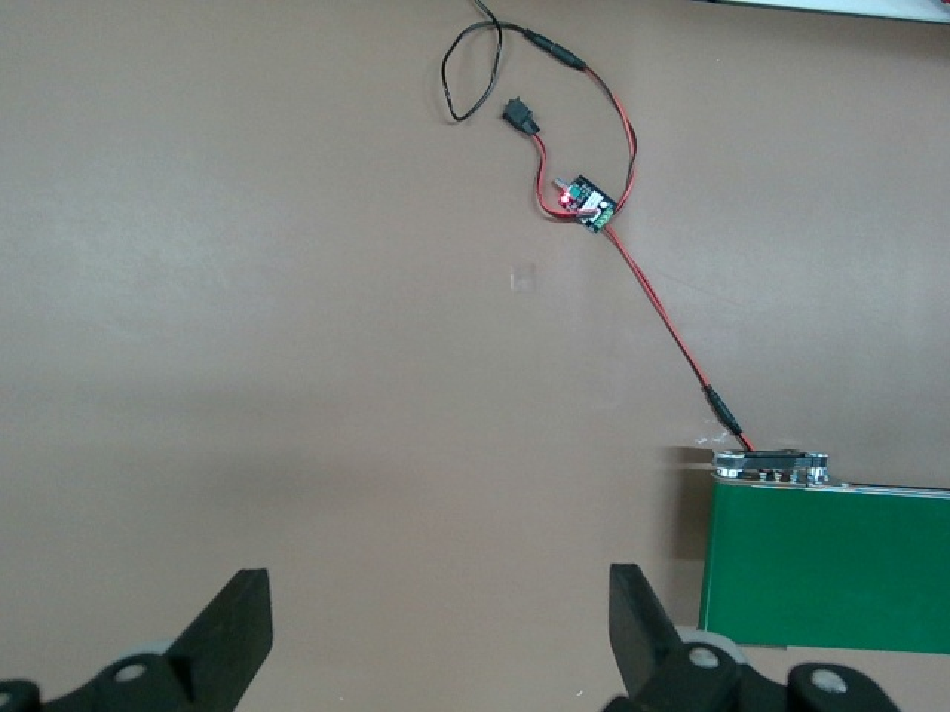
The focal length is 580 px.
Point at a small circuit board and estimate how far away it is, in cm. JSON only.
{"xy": [582, 199], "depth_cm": 56.0}
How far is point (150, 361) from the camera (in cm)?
56.8
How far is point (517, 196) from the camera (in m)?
0.567
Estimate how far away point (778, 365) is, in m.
0.586
